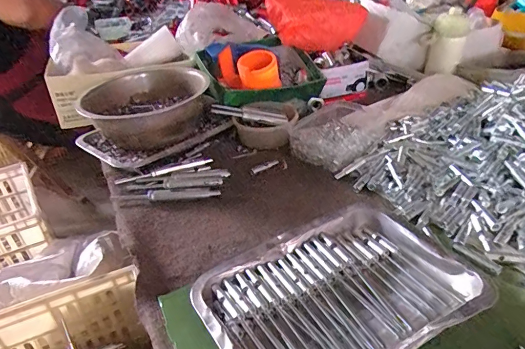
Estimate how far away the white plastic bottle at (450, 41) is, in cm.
81.1
